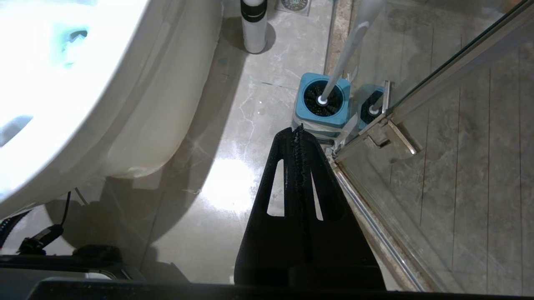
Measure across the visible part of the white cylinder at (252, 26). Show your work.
Real span ≈ 5.8 cm
Endpoints: (242, 26), (266, 26)
Span in pixels = 266 - 242 = 24 px
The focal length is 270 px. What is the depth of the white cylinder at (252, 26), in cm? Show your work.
Distance = focal length · real span / span in pixels = 270 · 5.8 / 24 = 65.2 cm
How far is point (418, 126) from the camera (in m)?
0.313
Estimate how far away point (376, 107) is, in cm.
38.0
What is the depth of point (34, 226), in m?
0.631
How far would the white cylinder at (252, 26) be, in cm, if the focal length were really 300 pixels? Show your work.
Distance = focal length · real span / span in pixels = 300 · 5.8 / 24 = 72.5 cm
